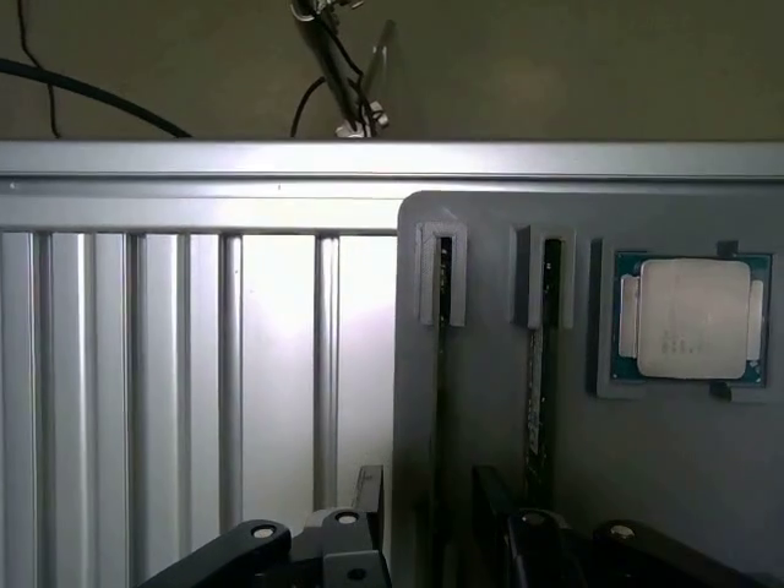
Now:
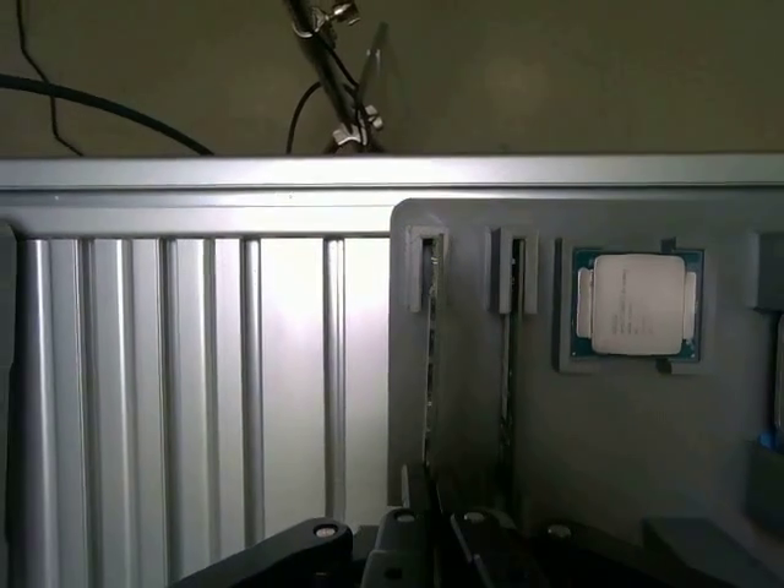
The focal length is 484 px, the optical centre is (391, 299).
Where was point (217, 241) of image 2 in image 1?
[193, 237]
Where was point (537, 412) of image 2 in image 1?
[567, 444]
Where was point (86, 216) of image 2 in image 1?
[43, 206]
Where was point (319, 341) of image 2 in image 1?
[309, 350]
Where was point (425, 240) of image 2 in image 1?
[440, 240]
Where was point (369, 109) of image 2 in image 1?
[374, 105]
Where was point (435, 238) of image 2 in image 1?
[452, 237]
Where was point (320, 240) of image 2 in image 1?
[312, 238]
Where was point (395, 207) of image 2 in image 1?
[404, 201]
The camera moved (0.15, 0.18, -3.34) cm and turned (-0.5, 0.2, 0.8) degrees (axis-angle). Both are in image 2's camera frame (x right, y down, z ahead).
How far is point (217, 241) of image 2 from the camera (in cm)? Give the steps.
In image 1: (193, 237)
Lens distortion: small
With the camera's turn undone = (193, 237) rotated by (0.5, -0.2, -0.8) degrees = (190, 235)
Parallax in x = 190 - 217 = -27 px
Pixels from centre = 190 - 391 = -201 px
Depth = (focal length * move right - pixels from centre * move ahead) / parallax = (484 * 0.15 - (-201) * (-3.34)) / (-27) = (72.6 - 671.34) / (-27) = -598.74 / (-27) = 22.2 cm
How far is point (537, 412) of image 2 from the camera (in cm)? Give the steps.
In image 1: (567, 444)
Lens distortion: small
With the camera's turn undone = (567, 444) rotated by (0.5, -0.2, -0.8) degrees = (567, 437)
Parallax in x = 567 - 537 = 30 px
Pixels from centre = 567 - 391 = 176 px
Depth = (focal length * move right - pixels from centre * move ahead) / parallax = (484 * 0.15 - 176 * (-3.34)) / 30 = (72.6 - (-587.84)) / 30 = 660.44 / 30 = 22.0 cm
